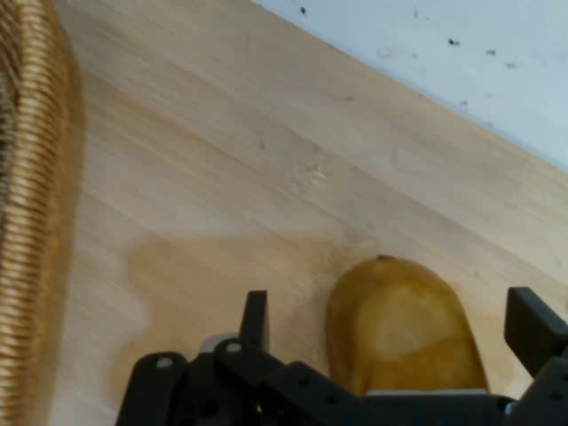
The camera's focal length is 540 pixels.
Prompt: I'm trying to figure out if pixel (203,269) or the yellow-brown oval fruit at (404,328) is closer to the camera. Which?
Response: The yellow-brown oval fruit at (404,328) sits closer.

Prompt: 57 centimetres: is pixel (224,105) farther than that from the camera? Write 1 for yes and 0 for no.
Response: 0

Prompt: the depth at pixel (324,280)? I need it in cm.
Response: Roughly 23 centimetres from the viewpoint.

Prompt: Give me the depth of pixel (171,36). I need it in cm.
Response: Depth: 26 centimetres.

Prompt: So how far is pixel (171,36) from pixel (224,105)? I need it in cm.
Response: Around 4 centimetres, point to point.

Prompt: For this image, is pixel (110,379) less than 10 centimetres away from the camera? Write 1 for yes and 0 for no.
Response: 0

